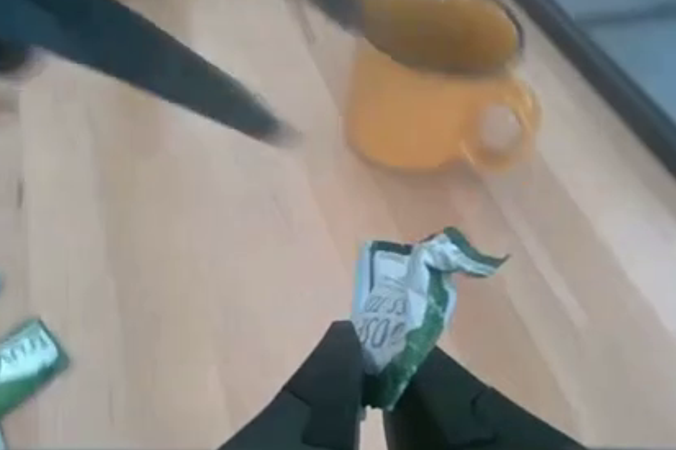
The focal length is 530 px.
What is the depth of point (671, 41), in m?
2.074
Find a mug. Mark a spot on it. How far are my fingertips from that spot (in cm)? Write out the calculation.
Where the fingertips would meet: pixel (362, 357), depth ~ 10.9 cm
Mug: pixel (434, 81), depth ~ 31.6 cm
Ahead = object depth - fingertip depth = 31.6 - 10.9 = 20.7 cm
Right of the fingertips ~ 6.3 cm
Down from the fingertips ~ -12.9 cm
Distance = sqrt(ahead**2 + right**2 + down**2) = sqrt(20.7**2 + 6.3**2 + (-12.9)**2) = 25.2 cm
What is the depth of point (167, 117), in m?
0.401
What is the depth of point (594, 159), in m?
0.424
